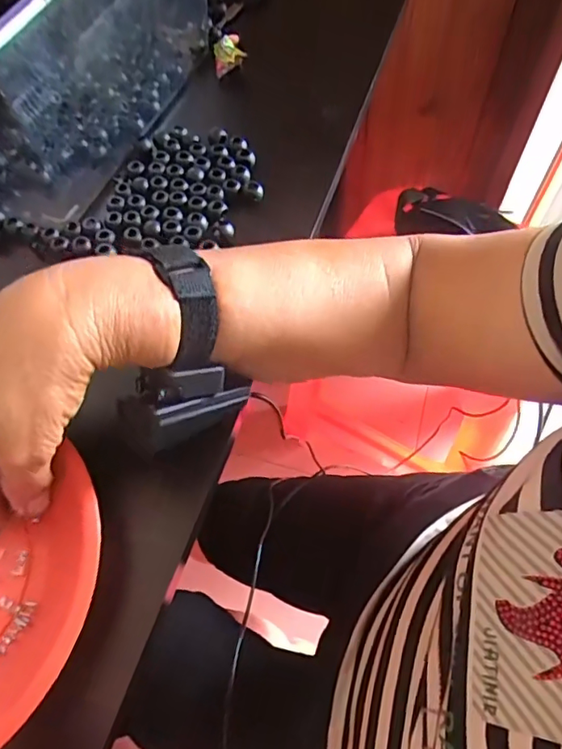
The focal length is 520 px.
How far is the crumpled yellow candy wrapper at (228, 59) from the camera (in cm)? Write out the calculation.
Endpoints: (224, 34), (224, 75)
Real size ≈ 3.7 cm
Size in the image = 75 - 34 = 41 px
Depth = focal length · real size / size in the image = 520 · 3.7 / 41 = 46.9 cm
